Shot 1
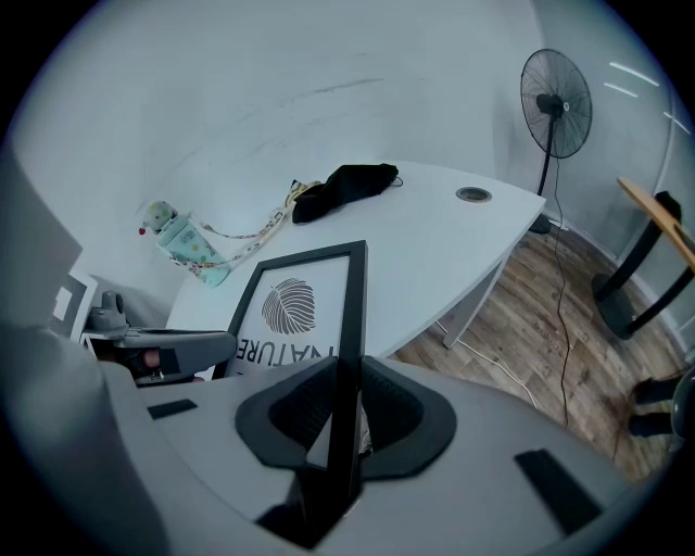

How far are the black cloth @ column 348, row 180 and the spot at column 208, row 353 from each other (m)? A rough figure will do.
~0.37m.
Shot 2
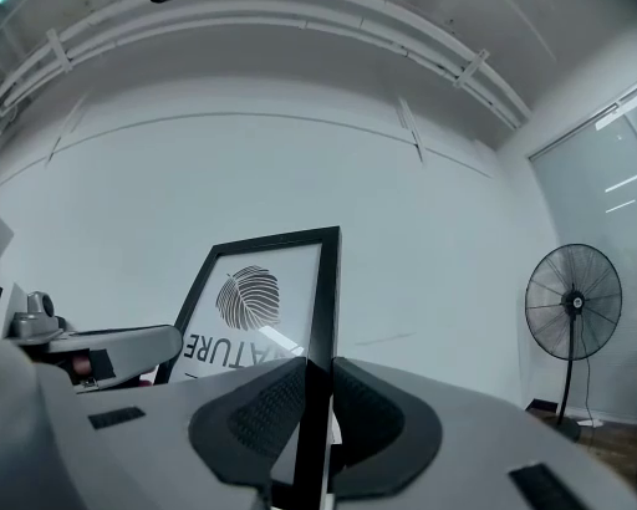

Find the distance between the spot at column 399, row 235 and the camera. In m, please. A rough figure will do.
~0.83m.
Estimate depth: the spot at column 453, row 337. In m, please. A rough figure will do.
~0.77m.
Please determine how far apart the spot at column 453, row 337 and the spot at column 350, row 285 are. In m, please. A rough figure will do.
~0.63m.
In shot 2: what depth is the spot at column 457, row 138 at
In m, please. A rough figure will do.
~1.31m.
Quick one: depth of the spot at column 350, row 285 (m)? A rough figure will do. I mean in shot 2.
~0.72m.
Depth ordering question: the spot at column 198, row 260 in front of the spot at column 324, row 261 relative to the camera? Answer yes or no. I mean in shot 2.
No.
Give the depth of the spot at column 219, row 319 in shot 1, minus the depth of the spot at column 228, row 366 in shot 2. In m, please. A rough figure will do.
0.13m.
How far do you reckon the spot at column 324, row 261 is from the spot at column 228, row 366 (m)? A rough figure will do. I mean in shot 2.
~0.11m.
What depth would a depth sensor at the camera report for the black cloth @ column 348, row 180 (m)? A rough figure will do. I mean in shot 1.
~0.33m.
